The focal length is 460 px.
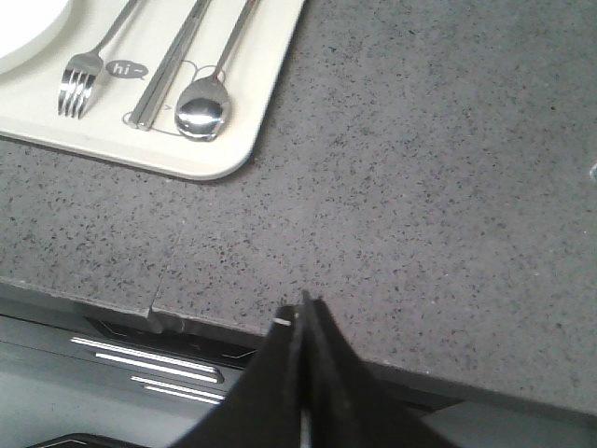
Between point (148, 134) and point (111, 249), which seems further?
point (148, 134)

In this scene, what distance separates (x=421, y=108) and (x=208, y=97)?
157mm

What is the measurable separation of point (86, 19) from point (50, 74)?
2.46 inches

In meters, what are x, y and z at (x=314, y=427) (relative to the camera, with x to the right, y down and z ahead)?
(0.004, 0.042, 0.090)

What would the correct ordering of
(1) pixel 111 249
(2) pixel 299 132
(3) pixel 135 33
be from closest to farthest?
(1) pixel 111 249, (2) pixel 299 132, (3) pixel 135 33

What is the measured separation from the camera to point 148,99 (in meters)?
0.334

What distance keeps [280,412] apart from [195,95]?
0.965ft

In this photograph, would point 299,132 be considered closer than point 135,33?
Yes

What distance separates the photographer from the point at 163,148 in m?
0.315

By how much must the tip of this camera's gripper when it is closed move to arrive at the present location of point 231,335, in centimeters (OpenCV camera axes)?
(-4.0, 3.8, 14.8)

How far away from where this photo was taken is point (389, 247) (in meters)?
0.288

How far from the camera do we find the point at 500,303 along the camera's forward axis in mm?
273

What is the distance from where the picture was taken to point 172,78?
347mm

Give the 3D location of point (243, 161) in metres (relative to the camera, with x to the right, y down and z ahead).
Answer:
(-0.034, -0.034, 0.303)

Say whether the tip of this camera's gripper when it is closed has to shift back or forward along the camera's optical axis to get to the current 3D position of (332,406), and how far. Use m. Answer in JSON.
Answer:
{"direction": "back", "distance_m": 0.045}

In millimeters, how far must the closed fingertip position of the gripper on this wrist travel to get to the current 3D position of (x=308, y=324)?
19

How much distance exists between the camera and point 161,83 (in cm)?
34.2

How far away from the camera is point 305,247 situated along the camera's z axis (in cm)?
28.5

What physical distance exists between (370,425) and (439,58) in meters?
0.360

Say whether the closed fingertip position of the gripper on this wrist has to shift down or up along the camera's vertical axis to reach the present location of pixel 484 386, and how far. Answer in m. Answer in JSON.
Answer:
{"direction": "down", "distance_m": 0.062}

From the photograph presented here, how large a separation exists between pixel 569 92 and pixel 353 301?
0.248 m

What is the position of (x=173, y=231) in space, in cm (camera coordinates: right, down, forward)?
(-7.6, 1.1, 28.7)

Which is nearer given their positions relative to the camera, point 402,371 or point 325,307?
point 325,307

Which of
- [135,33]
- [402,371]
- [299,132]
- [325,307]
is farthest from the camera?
[135,33]

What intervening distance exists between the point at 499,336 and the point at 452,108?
170 mm

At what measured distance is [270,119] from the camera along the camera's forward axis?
0.334 metres

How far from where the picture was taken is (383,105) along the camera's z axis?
0.345 meters
